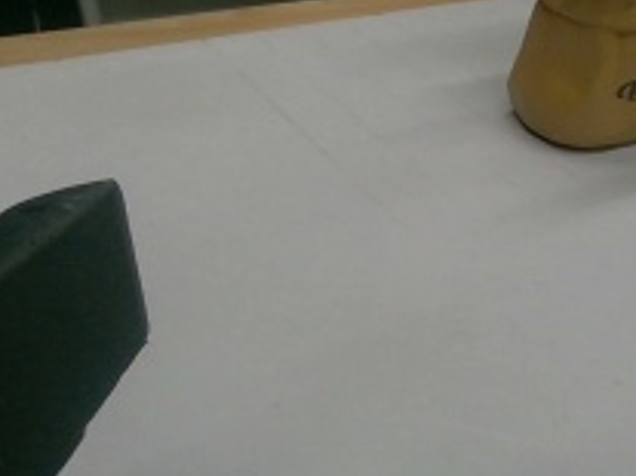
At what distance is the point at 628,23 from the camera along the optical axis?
10.49 inches

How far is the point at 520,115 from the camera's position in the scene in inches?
12.52

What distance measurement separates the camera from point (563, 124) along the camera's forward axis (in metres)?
0.30

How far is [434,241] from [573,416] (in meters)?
0.09

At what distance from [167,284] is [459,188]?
0.406 ft

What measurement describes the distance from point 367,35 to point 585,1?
0.18 metres

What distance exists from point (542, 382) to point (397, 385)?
0.04 meters

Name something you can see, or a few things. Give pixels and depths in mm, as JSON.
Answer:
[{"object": "cup", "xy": [609, 53], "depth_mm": 275}]

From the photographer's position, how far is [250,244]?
0.828 ft

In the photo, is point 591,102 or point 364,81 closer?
point 591,102

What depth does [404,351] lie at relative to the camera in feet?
0.68

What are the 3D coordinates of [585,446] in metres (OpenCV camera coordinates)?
(0.074, 0.058, 0.174)

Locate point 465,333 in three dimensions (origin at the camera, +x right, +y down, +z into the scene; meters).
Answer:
(0.048, 0.031, 0.211)

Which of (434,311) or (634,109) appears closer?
(434,311)

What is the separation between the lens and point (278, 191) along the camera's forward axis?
0.28 meters

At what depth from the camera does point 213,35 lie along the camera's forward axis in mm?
421

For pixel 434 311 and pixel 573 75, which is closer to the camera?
pixel 434 311

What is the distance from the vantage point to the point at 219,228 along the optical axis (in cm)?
26.0
